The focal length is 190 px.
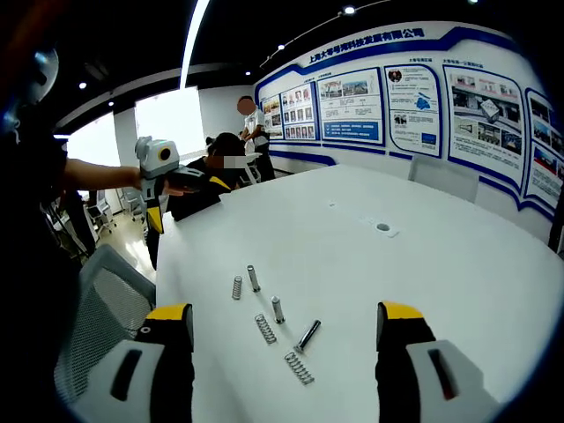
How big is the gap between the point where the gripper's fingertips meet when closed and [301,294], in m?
0.21

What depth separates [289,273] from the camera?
0.37 m

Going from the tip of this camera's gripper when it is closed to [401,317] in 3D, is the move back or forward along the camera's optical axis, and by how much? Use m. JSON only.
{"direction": "back", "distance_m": 0.045}

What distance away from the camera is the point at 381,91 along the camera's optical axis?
1.64 meters

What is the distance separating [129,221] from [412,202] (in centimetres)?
440.9

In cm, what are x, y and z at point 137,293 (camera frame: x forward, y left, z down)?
(29.0, 32.8, 16.6)

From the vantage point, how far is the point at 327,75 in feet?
7.16

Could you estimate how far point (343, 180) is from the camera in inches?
36.11

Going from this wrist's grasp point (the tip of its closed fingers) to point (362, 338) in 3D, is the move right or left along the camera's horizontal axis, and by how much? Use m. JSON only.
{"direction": "right", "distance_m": 0.111}

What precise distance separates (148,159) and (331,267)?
0.41 metres

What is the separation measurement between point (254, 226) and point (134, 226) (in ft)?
11.38

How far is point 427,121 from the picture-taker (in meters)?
1.33

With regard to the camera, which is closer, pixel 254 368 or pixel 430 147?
pixel 254 368

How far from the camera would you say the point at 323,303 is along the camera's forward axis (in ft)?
0.95

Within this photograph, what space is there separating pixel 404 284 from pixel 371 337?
0.14 metres

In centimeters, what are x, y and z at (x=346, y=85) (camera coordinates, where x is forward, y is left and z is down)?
(200.3, -86.1, -185.9)

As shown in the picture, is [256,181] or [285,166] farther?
[285,166]

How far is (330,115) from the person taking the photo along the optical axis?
8.267ft

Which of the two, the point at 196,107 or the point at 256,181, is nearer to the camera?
the point at 256,181

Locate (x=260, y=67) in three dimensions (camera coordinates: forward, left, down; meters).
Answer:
(3.384, 0.595, -3.654)

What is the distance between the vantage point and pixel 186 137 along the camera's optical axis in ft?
12.69

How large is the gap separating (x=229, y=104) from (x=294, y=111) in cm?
208.2

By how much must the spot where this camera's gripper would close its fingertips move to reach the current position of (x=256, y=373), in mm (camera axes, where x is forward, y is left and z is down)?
(60, 43, 149)

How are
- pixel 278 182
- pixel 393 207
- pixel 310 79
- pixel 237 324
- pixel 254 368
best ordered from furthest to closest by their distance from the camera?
pixel 310 79, pixel 278 182, pixel 393 207, pixel 237 324, pixel 254 368

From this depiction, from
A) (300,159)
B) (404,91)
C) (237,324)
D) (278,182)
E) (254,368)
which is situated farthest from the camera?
(300,159)

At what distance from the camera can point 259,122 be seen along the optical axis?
243.3 centimetres

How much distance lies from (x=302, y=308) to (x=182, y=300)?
0.781ft
